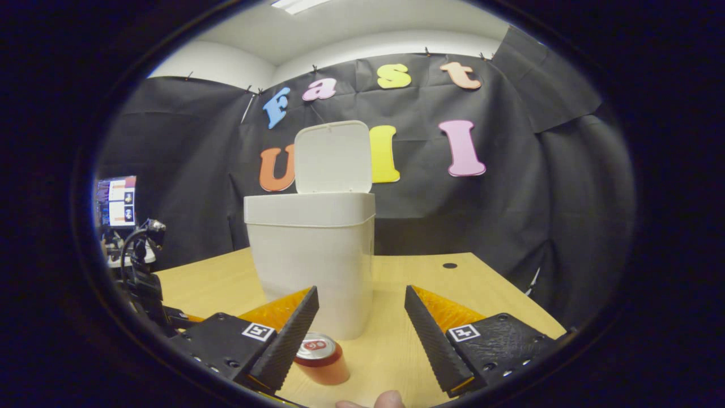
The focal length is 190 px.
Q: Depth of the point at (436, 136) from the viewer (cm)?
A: Around 67.1 cm
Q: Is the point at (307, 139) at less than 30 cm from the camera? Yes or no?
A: No
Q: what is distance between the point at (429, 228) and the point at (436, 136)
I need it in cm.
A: Around 44.4 cm
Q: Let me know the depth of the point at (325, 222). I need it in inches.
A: Around 8.5 in
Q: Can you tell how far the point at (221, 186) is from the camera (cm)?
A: Around 91.5 cm
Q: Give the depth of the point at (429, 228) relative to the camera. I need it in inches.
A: Around 27.3 in
